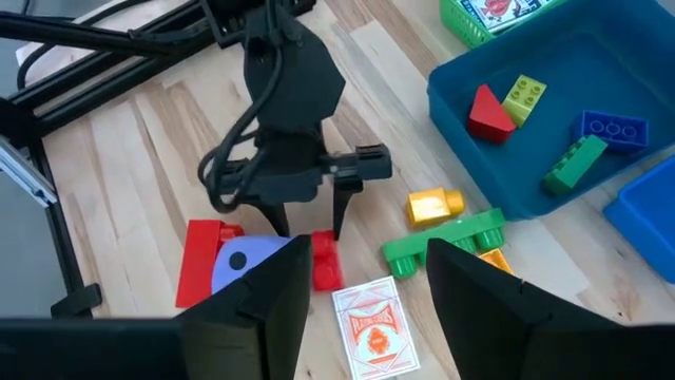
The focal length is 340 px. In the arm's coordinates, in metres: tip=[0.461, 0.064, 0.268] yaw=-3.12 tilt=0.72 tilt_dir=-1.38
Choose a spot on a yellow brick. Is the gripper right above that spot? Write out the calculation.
Yellow brick: at (432, 205)
Going straight down, the gripper lands at: (383, 294)
Error right in the picture ≈ 0.056 m
Error up in the picture ≈ 0.089 m
Picture right, in the arm's axes = (cos(yaw), sin(yaw)) = (cos(-3.12), sin(-3.12)) = (-1.000, -0.022)
Picture up, in the arm's axes = (-sin(yaw), cos(yaw)) = (0.022, -1.000)
Move = error right · picture right + error up · picture up = 0.056 · (-1.000, -0.022) + 0.089 · (0.022, -1.000) = (-0.054, -0.090) m
Target = tip + move = (0.461, 0.064) + (-0.054, -0.090) = (0.407, -0.026) m
Distance to move = √((-0.054)² + (-0.090)²) = 0.105 m
Lined up (within 0.02 m)? 0.105 ≥ 0.02, so no
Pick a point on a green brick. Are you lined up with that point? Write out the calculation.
Green brick: at (448, 229)
Going straight down, the gripper lands at: (383, 294)
Error right in the picture ≈ 0.069 m
Error up in the picture ≈ 0.064 m
Picture right, in the arm's axes = (cos(yaw), sin(yaw)) = (cos(-3.12), sin(-3.12)) = (-1.000, -0.022)
Picture up, in the arm's axes = (-sin(yaw), cos(yaw)) = (0.022, -1.000)
Move = error right · picture right + error up · picture up = 0.069 · (-1.000, -0.022) + 0.064 · (0.022, -1.000) = (-0.068, -0.066) m
Target = tip + move = (0.461, 0.064) + (-0.068, -0.066) = (0.393, -0.002) m
Distance to move = √((-0.068)² + (-0.066)²) = 0.095 m
Lined up (within 0.02 m)? 0.095 ≥ 0.02, so no
